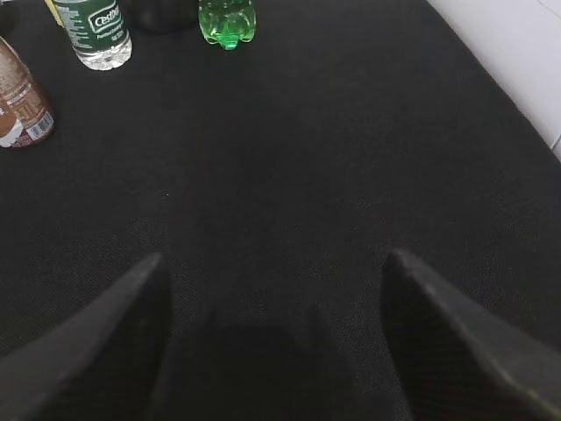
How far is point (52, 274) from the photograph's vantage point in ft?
0.981

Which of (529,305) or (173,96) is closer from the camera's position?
(529,305)

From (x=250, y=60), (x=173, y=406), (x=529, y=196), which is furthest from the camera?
(x=250, y=60)

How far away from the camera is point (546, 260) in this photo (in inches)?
11.78

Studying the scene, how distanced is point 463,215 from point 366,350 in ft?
0.418

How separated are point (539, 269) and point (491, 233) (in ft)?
0.123

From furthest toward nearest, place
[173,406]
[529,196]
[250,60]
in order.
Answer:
[250,60] → [529,196] → [173,406]

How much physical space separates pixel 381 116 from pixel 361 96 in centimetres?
2.9

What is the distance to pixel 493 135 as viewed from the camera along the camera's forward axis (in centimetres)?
36.5

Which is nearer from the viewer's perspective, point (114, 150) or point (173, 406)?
point (173, 406)

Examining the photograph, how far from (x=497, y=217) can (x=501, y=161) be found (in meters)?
0.055

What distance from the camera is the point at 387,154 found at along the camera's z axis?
357mm

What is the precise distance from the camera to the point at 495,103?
1.269ft

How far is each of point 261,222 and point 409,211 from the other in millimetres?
112

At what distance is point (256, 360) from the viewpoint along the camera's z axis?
10.46 inches

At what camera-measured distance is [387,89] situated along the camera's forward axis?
401 millimetres

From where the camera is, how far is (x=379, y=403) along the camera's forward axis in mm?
251

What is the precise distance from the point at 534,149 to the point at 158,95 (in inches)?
13.29

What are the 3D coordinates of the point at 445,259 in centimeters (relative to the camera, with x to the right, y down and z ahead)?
(11.4, 4.5, 30.2)

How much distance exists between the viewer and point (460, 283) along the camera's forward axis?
0.960ft

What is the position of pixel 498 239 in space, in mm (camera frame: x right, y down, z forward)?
(154, 32, 310)

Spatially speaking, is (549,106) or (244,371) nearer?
(244,371)

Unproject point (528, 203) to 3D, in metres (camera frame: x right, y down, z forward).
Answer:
(0.184, 0.007, 0.325)
